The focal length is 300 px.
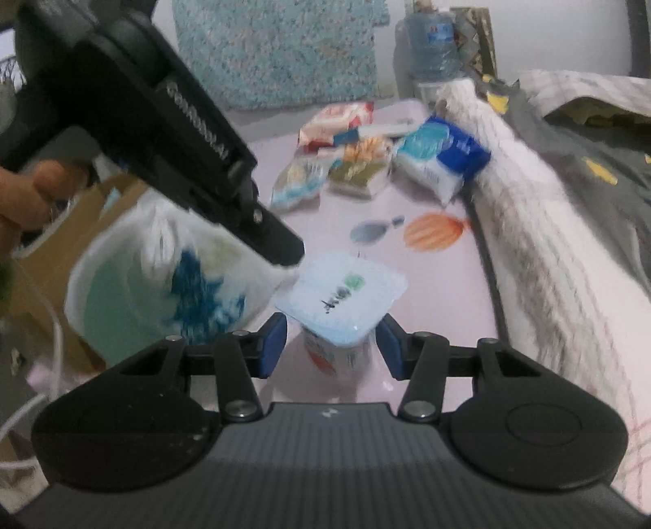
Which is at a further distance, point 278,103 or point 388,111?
point 278,103

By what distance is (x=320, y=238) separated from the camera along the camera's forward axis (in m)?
0.356

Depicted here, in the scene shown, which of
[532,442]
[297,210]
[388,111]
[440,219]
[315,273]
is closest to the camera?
[532,442]

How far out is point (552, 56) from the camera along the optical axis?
3.925ft

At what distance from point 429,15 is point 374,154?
1.356 m

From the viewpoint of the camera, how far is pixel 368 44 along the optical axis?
1.472m

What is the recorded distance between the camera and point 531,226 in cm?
21.5

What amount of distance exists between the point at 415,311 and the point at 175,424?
225mm

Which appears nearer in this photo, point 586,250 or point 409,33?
point 586,250

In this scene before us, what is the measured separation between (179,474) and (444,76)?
1754 millimetres

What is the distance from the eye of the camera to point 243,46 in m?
1.531

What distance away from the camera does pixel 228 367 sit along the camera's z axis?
0.245ft

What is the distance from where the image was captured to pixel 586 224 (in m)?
0.194

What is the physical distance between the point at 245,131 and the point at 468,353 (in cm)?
214.4

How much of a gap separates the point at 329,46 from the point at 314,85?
269 mm

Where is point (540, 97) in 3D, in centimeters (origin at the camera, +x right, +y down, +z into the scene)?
(35.8, -26.5, 37.6)

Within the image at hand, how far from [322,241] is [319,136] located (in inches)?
11.47

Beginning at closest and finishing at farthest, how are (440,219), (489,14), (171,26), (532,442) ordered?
(532,442), (440,219), (489,14), (171,26)

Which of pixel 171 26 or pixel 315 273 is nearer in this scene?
pixel 315 273

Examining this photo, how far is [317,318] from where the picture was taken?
135 mm

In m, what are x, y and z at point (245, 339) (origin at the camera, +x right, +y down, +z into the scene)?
(-0.029, 0.030, 0.100)

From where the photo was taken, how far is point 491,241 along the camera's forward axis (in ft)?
0.869

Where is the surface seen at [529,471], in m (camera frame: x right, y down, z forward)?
(0.034, 0.037, 0.033)
